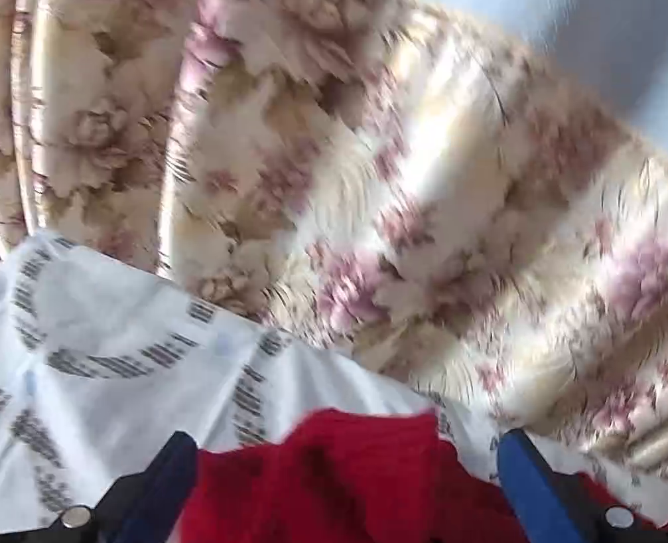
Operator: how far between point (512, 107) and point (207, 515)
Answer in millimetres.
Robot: The segment joining point (512, 107) and point (207, 515) has a length of 336 mm.
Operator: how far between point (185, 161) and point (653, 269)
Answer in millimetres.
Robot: The segment joining point (185, 161) and point (653, 269) has a length of 486 mm.
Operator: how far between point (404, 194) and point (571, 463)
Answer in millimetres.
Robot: The segment joining point (404, 194) and point (571, 463) has a length of 289 mm.
